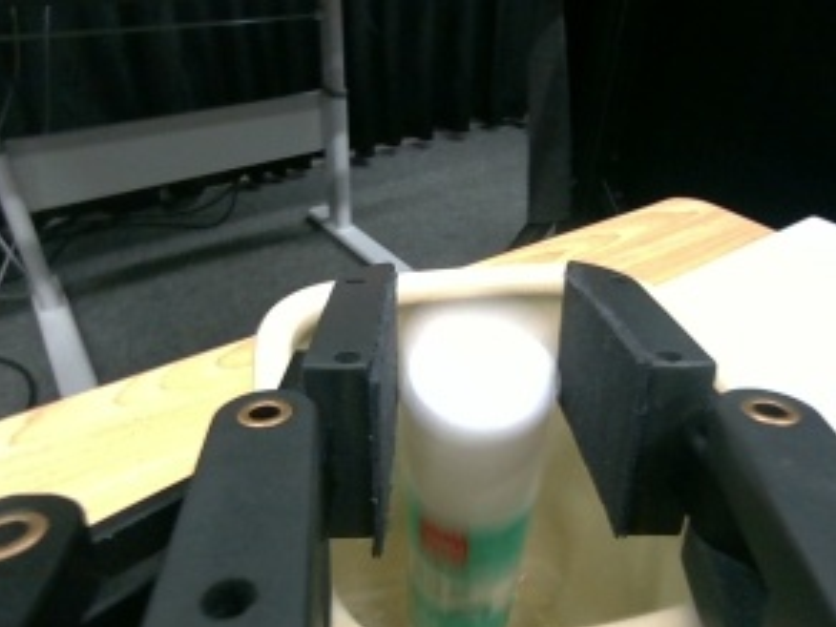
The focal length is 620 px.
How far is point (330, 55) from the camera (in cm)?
148.1
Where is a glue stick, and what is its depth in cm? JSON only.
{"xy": [479, 370], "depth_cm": 10.5}
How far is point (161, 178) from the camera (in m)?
1.457
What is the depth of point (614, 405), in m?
0.085
